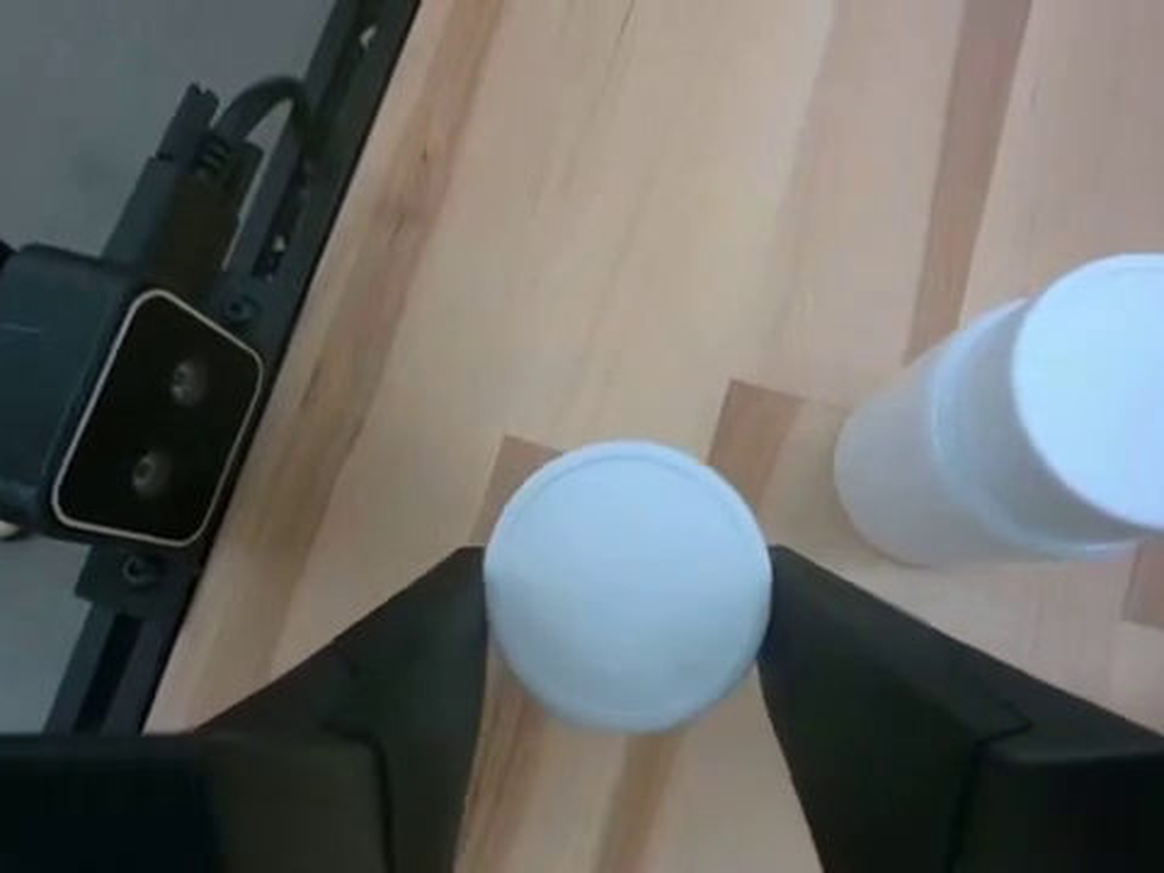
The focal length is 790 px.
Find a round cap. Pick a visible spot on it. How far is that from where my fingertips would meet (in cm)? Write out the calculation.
Where the fingertips would meet: at (621, 574), depth ≈ 10.9 cm
Round cap: at (626, 556), depth ≈ 9.7 cm
Ahead = object depth − fingertip depth = 9.7 − 10.9 = -1.2 cm
Right of the fingertips ≈ -0.1 cm
Down from the fingertips ≈ -0.4 cm
Distance = √(ahead² + right² + down²) = √((-1.2)² + (-0.1)² + (-0.4)²) = 1.3 cm
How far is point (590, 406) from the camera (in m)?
0.172
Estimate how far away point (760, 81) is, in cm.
18.4
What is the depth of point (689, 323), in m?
0.174
